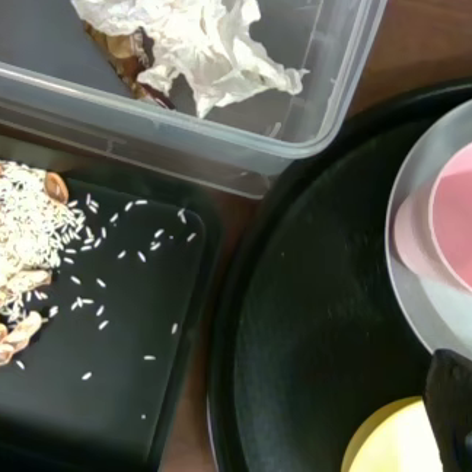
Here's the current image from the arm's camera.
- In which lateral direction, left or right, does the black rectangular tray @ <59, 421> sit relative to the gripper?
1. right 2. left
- 2
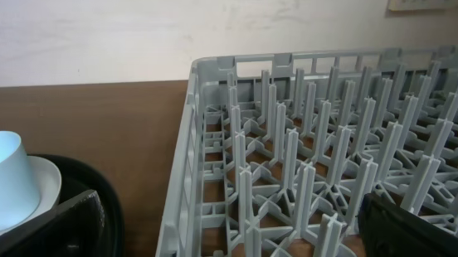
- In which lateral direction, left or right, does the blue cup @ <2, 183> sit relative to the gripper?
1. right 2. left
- 2
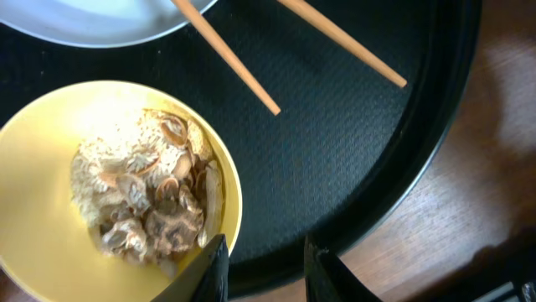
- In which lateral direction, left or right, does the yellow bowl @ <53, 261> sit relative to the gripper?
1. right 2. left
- 2
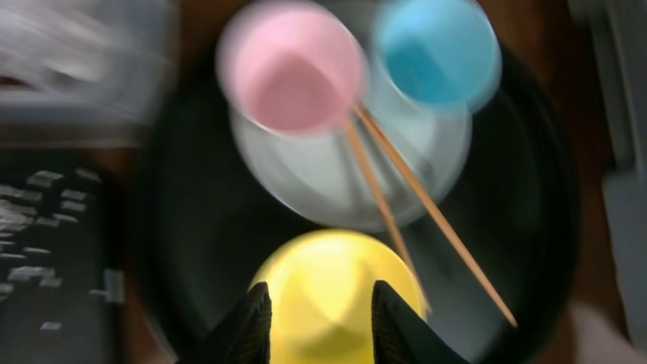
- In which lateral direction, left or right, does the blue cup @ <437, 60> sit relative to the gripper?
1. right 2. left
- 1
